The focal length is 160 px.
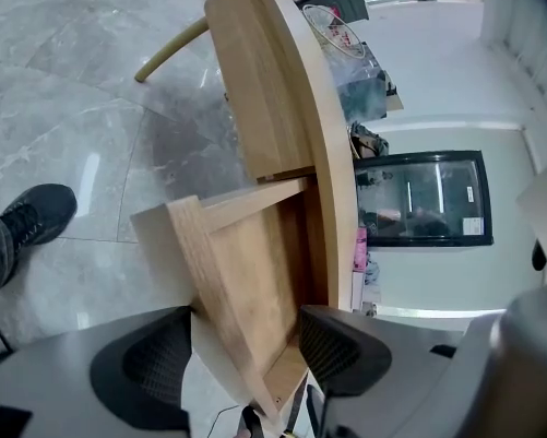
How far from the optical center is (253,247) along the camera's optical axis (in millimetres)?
230

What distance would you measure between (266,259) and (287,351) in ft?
0.745

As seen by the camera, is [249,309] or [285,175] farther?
[285,175]

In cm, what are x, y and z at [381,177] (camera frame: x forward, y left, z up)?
(65.9, -47.4, 18.1)

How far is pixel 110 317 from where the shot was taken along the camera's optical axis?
25.2 centimetres

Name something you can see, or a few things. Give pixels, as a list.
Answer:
- black shoe (37, 215)

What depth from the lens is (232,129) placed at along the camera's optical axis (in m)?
0.674

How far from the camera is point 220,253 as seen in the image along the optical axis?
17.9 centimetres

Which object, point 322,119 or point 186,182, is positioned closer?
point 322,119

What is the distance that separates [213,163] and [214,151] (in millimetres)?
53

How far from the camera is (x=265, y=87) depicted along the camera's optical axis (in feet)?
0.653

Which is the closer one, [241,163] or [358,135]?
[241,163]

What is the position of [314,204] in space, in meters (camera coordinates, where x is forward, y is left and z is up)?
(0.345, -0.088, 0.030)

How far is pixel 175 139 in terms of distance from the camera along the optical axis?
449 mm

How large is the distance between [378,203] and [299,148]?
2.063 feet

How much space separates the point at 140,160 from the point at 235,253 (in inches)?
16.16

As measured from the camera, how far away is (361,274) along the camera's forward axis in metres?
0.383

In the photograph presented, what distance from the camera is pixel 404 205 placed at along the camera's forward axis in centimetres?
61.1
